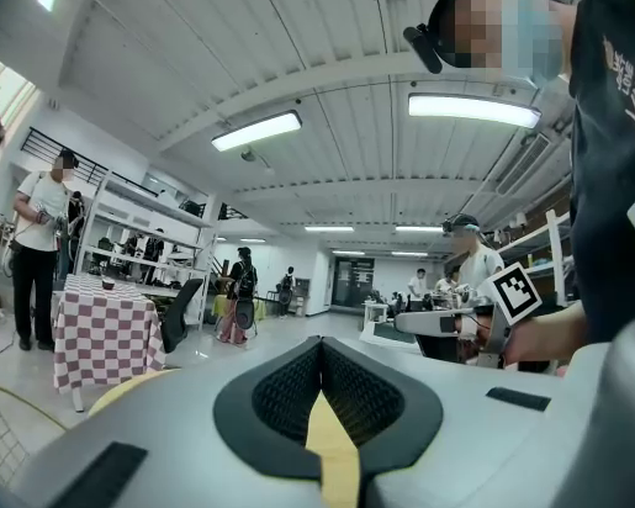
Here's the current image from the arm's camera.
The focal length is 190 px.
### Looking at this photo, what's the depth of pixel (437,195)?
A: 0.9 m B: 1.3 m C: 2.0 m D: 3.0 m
D: 3.0 m

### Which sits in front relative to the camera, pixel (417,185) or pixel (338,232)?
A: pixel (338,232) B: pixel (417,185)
B: pixel (417,185)

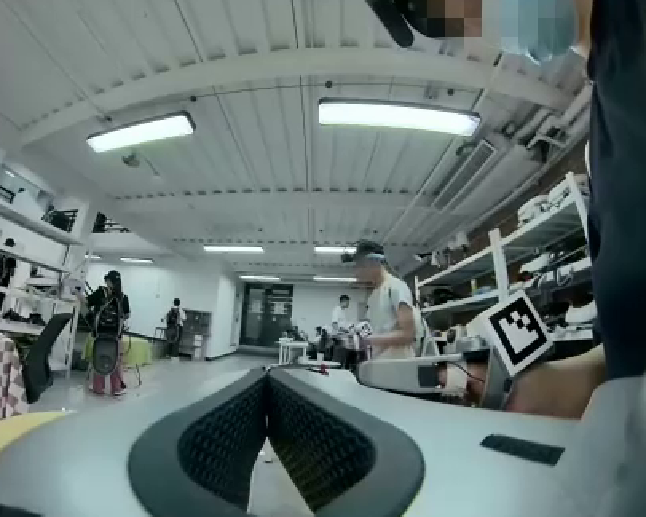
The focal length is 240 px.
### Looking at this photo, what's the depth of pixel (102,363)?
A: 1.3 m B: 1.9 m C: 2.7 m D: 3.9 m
B: 1.9 m

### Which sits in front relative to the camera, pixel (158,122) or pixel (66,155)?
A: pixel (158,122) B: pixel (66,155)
A: pixel (158,122)

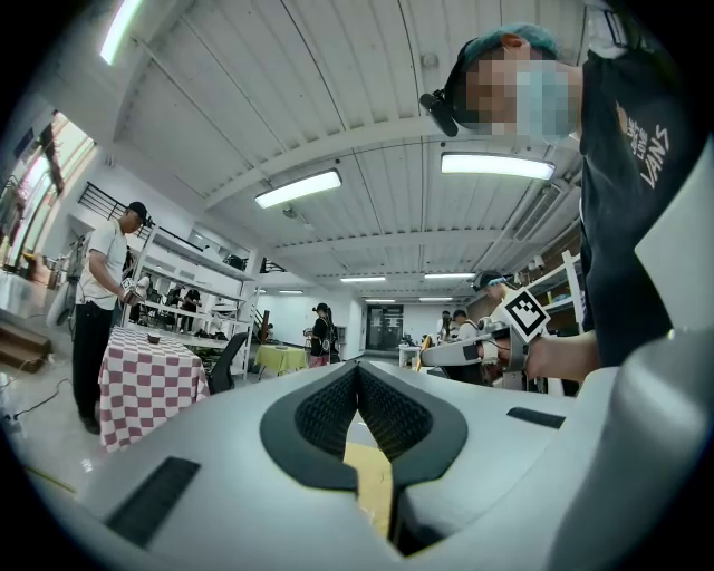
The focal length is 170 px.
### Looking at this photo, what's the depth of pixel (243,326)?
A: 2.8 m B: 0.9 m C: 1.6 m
A: 2.8 m

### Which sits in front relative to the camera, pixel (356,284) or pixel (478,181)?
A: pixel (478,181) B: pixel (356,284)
A: pixel (478,181)

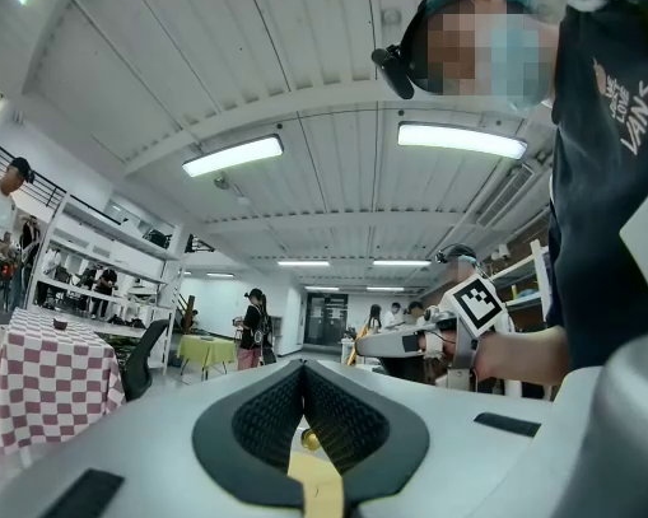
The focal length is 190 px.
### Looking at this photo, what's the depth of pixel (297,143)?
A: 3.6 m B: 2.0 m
B: 2.0 m

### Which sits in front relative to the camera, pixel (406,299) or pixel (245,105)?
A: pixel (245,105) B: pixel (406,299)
A: pixel (245,105)

